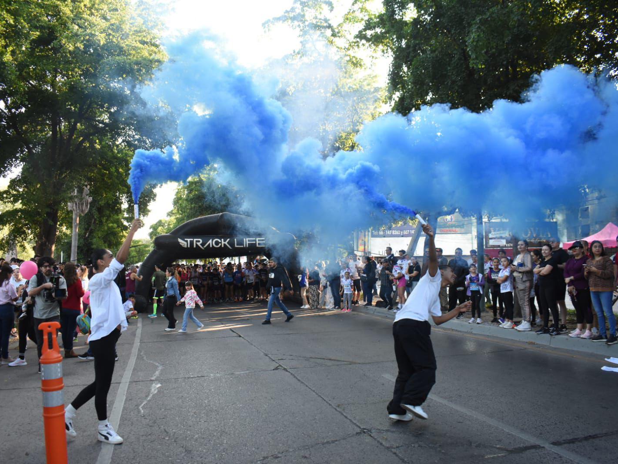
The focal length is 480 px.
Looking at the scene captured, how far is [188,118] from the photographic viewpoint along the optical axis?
9780 millimetres

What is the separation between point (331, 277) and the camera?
16183 mm

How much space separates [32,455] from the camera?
4.08 m

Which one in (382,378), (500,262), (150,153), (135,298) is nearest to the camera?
(382,378)

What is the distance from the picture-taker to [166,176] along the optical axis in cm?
981

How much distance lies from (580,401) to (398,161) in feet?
18.2

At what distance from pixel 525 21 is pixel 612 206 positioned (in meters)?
4.33

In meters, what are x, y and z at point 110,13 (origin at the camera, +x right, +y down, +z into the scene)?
(-8.25, -9.05, 19.92)

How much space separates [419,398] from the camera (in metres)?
4.50

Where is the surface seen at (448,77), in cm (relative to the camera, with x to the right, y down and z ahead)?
(352, -389, 1221)

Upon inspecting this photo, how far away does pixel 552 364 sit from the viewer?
23.0ft

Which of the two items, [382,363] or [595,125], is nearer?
[382,363]

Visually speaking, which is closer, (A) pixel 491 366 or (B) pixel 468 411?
(B) pixel 468 411

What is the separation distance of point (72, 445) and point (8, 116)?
63.8ft

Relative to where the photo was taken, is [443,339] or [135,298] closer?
[443,339]

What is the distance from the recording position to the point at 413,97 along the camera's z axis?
13.1 meters

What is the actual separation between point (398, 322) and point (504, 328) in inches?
241

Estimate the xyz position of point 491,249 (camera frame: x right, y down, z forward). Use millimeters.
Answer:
(14983, 1449, 39895)

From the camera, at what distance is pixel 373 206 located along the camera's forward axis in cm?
970

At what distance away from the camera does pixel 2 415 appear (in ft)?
17.1

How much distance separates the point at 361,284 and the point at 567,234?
24.2 ft

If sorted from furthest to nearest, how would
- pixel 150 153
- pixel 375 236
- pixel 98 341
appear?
pixel 375 236 > pixel 150 153 > pixel 98 341

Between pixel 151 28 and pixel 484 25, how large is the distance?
43.8 ft
